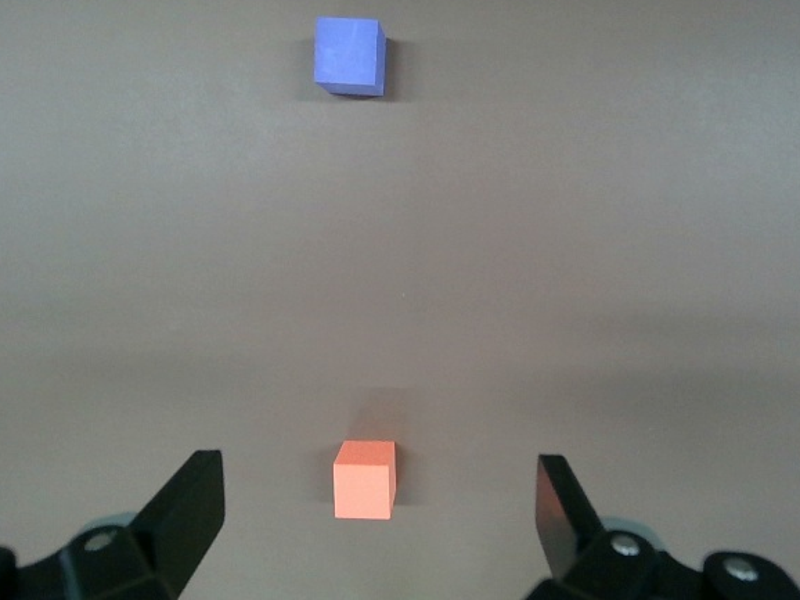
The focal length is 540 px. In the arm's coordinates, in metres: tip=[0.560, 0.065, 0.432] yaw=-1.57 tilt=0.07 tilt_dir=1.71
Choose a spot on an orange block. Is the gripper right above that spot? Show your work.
Orange block: at (366, 480)
Going straight down, the gripper lands at: (433, 273)
Offset right in the image ≈ -0.072 m
Offset up in the image ≈ -0.217 m
Image right, in the arm's axes = (cos(yaw), sin(yaw)) = (cos(-1.57), sin(-1.57)) = (0.001, -1.000)
Image up, in the arm's axes = (-sin(yaw), cos(yaw)) = (1.000, 0.001)
Move = offset right · image right + offset up · image up = -0.072 · (0.001, -1.000) + (-0.217) · (1.000, 0.001) = (-0.217, 0.072) m
New position = tip + move = (0.560, 0.065) + (-0.217, 0.072) = (0.343, 0.137) m
Distance to move = √((-0.217)² + 0.072²) = 0.229 m
Lined up (within 0.02 m)? 0.229 ≥ 0.02, so no
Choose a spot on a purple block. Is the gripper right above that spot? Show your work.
Purple block: at (350, 54)
Going straight down, the gripper lands at: (433, 273)
Offset right in the image ≈ -0.076 m
Offset up in the image ≈ 0.220 m
Image right, in the arm's axes = (cos(yaw), sin(yaw)) = (cos(-1.57), sin(-1.57)) = (0.001, -1.000)
Image up, in the arm's axes = (-sin(yaw), cos(yaw)) = (1.000, 0.001)
Move = offset right · image right + offset up · image up = -0.076 · (0.001, -1.000) + 0.220 · (1.000, 0.001) = (0.220, 0.076) m
New position = tip + move = (0.560, 0.065) + (0.220, 0.076) = (0.780, 0.141) m
Distance to move = √(0.220² + 0.076²) = 0.233 m
Lined up (within 0.02 m)? 0.233 ≥ 0.02, so no
